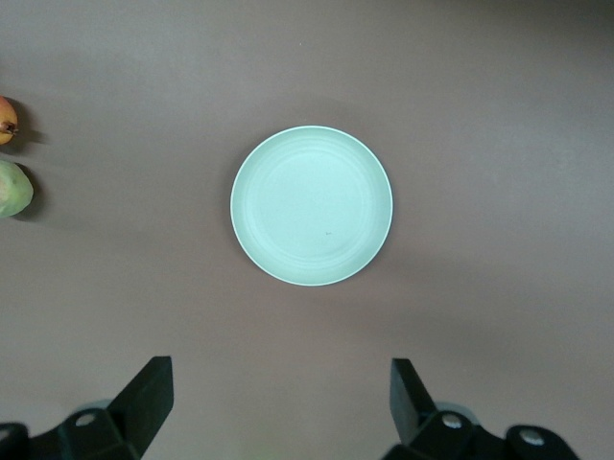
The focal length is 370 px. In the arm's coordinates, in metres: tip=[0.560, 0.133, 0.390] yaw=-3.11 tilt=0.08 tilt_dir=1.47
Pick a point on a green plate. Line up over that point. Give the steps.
Green plate: pixel (311, 206)
Where the gripper would land: (301, 222)
Gap right in the picture ~ 0.015 m
Gap up in the picture ~ 0.024 m
Picture right, in the arm's axes = (cos(yaw), sin(yaw)) = (cos(-3.11), sin(-3.11)) = (-1.000, -0.032)
Picture up, in the arm's axes = (-sin(yaw), cos(yaw)) = (0.032, -1.000)
Move = gap right * picture right + gap up * picture up = 0.015 * (-1.000, -0.032) + 0.024 * (0.032, -1.000) = (-0.014, -0.024) m
Target = tip + move = (0.560, 0.133) + (-0.014, -0.024) = (0.546, 0.109) m
Length of the move = sqrt((-0.014)**2 + (-0.024)**2) = 0.028 m
Already lined up (within 0.02 m)? 0.028 >= 0.02, so no
